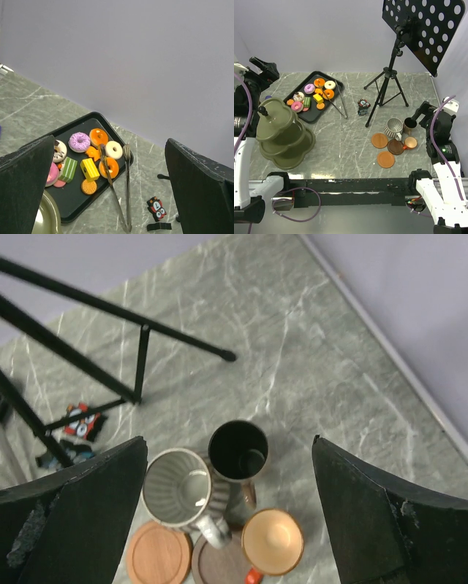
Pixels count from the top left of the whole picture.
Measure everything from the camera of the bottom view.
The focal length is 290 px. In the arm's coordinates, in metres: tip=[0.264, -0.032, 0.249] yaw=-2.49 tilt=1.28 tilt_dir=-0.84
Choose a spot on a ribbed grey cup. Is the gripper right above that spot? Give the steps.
Ribbed grey cup: at (179, 489)
Going straight down, the gripper lands at: (285, 492)
Error right in the image: about -0.135 m
Error up in the image: about 0.005 m
Image right, in the arm's axes = (cos(yaw), sin(yaw)) = (cos(-2.49), sin(-2.49)) = (-0.795, -0.606)
Image up, in the arm's axes = (-sin(yaw), cos(yaw)) = (0.606, -0.795)
Move = error right * image right + error up * image up = -0.135 * (-0.795, -0.606) + 0.005 * (0.606, -0.795) = (0.110, 0.078) m
Target = tip + move = (0.264, -0.032) + (0.110, 0.078) = (0.374, 0.046) m
Length of the move = sqrt(0.110^2 + 0.078^2) = 0.135 m
Lined up (within 0.02 m)? 0.135 >= 0.02, so no
